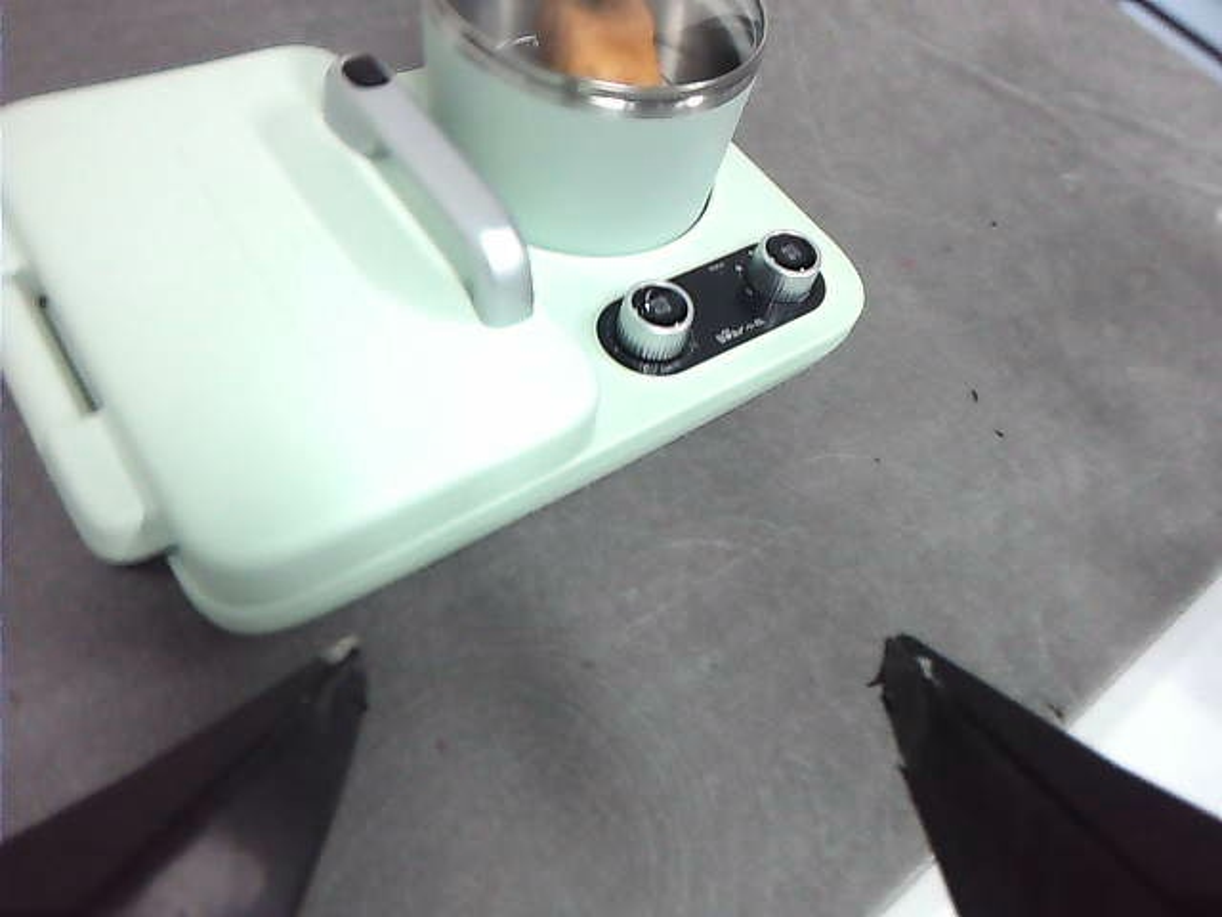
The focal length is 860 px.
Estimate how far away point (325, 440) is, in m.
0.305
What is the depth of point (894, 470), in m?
0.464
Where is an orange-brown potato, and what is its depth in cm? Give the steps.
Position in the image: (596, 39)
Edge pixels: (541, 42), (653, 42)
Size in pixels = 653 - 541 = 112 px
Actual size ≈ 5.3 cm
Distance = focal length · actual size / size in pixels = 860 · 5.3 / 112 = 40.7 cm
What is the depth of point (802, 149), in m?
0.606
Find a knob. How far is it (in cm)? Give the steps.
Position in the image: (655, 316)
Edge pixels: (646, 360), (662, 281)
Size in pixels = √((662 - 646)² + (360 - 281)²) = 81 px
Actual size ≈ 3.8 cm
Distance = focal length · actual size / size in pixels = 860 · 3.8 / 81 = 40.3 cm
